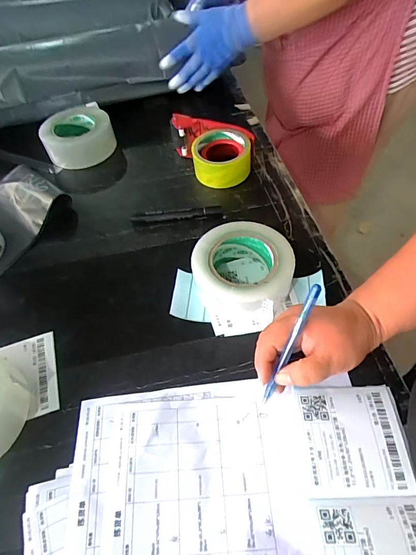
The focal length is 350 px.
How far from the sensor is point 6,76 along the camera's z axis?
26.65 inches

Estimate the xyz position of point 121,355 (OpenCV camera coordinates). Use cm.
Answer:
(-10.2, 9.2, 41.9)

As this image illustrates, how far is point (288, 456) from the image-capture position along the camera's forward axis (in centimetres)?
34.5

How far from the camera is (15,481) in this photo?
1.149 ft

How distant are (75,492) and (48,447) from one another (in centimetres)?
5.6

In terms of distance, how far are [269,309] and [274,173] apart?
0.279 meters

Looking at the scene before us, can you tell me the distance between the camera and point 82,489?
0.338m

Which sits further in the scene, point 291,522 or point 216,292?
point 216,292

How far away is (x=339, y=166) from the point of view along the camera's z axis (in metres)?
0.899

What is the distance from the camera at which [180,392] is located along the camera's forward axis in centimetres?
38.7

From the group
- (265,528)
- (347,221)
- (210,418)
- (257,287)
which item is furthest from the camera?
(347,221)

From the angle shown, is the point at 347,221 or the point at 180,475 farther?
the point at 347,221

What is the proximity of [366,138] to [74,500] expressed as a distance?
0.884m

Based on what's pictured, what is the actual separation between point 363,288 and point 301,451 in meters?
0.173

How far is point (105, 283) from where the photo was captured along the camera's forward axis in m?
0.483

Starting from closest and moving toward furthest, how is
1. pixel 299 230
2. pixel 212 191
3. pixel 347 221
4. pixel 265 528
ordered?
pixel 265 528
pixel 299 230
pixel 212 191
pixel 347 221

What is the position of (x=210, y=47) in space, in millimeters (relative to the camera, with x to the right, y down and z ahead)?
(5, -435, 669)

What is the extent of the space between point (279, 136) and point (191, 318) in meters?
0.750

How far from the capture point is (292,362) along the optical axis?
12.99 inches

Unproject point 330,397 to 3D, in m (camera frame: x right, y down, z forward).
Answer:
(0.130, 0.127, 0.374)

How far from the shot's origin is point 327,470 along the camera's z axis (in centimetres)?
33.7

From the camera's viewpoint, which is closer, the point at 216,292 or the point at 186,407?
the point at 186,407
